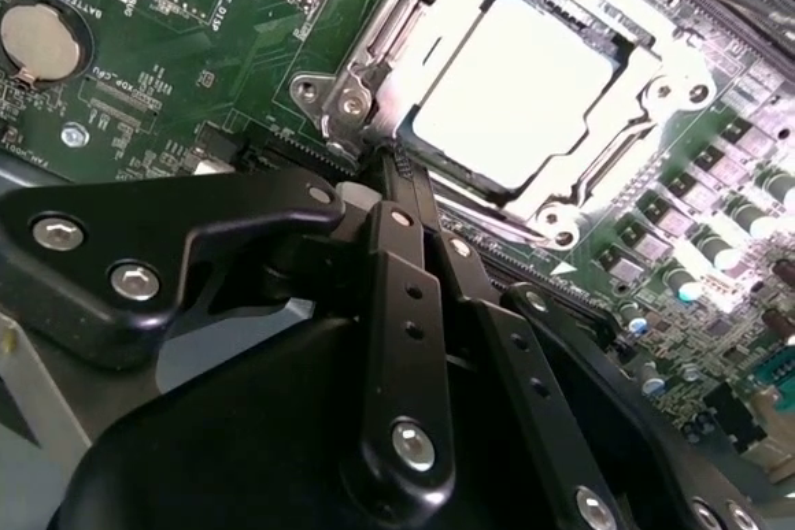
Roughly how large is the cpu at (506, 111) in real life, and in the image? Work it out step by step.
Physical size ≈ 4.4 cm
Edge pixels: (469, 168), (564, 26)
Size in the image = √((564 − 469)² + (168 − 26)²) = 171 px
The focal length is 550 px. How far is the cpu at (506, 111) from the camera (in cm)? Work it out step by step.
Distance from the camera = focal length × physical size / size in the image = 550 × 4.4 / 171 = 14.2 cm
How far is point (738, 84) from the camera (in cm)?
15.1
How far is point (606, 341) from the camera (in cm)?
18.7
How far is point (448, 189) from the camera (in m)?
0.163
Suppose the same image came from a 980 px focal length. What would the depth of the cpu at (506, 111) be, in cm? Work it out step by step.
Distance from the camera = focal length × physical size / size in the image = 980 × 4.4 / 171 = 25.2 cm
